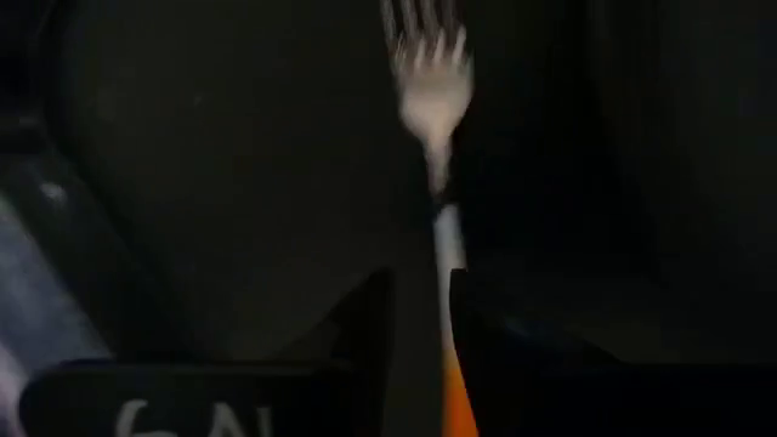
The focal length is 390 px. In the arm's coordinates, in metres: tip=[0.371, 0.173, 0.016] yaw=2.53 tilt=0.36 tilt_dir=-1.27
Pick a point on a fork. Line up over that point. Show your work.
Fork: at (427, 84)
Going straight down, the gripper lands at: (440, 271)
Error right in the image ≈ -0.004 m
Error up in the image ≈ 0.058 m
Image right, in the arm's axes = (cos(yaw), sin(yaw)) = (cos(2.53), sin(2.53)) = (-0.819, 0.574)
Image up, in the arm's axes = (-sin(yaw), cos(yaw)) = (-0.574, -0.819)
Move = error right × image right + error up × image up = -0.004 × (-0.819, 0.574) + 0.058 × (-0.574, -0.819) = (-0.030, -0.050) m
Target = tip + move = (0.371, 0.173) + (-0.030, -0.050) = (0.341, 0.123) m
Distance to move = √((-0.030)² + (-0.050)²) = 0.058 m
Lined up before moving (within 0.02 m)? 0.058 ≥ 0.02, so no
